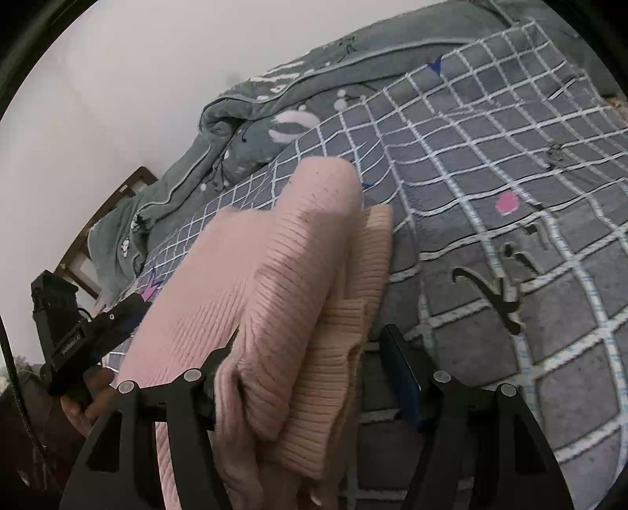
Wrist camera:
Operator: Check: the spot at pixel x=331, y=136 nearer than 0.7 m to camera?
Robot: yes
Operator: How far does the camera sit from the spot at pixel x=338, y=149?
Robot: 0.310 m
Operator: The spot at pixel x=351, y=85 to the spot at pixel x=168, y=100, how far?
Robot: 0.914 m
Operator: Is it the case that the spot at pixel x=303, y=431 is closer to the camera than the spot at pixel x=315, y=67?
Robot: yes
